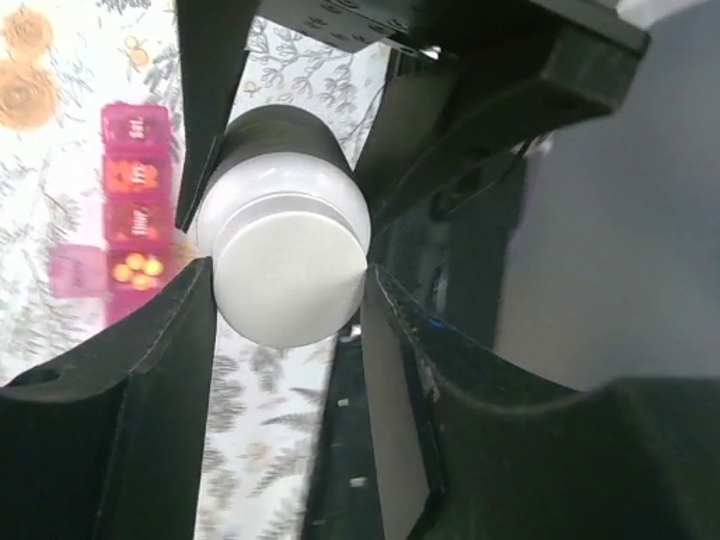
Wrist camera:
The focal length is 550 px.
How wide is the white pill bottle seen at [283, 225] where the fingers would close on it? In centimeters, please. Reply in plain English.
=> Edge to edge, the white pill bottle seen at [283, 225] spans 4.8 cm.
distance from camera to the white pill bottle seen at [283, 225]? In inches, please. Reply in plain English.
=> From the lens, the white pill bottle seen at [283, 225] is about 5.1 in away.
